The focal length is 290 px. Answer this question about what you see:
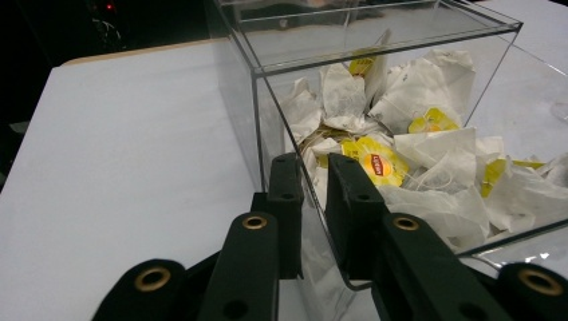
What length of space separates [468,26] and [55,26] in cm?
137.9

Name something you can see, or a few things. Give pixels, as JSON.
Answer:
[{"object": "tea bags", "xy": [379, 163]}]

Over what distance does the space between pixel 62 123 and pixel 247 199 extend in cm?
21.4

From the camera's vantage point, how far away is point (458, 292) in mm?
50

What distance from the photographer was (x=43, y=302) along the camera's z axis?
6.65 inches

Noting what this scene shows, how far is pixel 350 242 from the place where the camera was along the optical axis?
78mm

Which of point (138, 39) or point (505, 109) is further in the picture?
point (138, 39)

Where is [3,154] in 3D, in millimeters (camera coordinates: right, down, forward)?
(-922, -21, 948)

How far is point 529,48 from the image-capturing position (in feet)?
1.280

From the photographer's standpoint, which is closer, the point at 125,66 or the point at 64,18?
the point at 125,66

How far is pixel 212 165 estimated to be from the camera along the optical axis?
244 mm

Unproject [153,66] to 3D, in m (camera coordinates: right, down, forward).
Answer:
(-0.165, -0.120, 0.365)

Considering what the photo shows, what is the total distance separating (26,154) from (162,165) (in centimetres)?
12.8

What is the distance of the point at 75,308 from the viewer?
0.545 ft

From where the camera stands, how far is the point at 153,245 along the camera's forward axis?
194 millimetres

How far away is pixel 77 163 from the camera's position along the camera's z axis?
24.7 cm

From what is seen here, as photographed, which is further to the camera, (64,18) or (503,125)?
(64,18)

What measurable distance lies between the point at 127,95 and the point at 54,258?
0.625 ft
